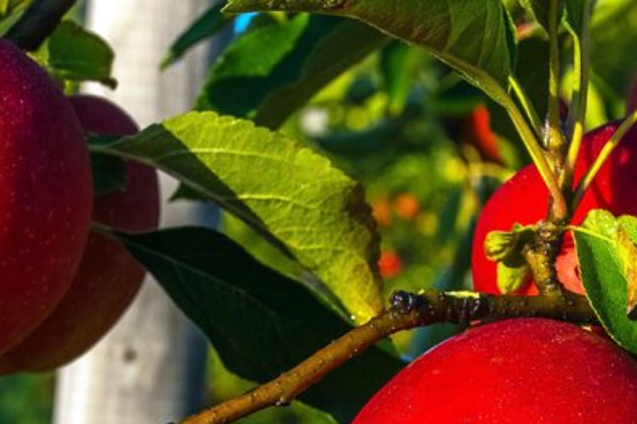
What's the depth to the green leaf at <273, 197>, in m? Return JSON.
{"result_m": 0.498}

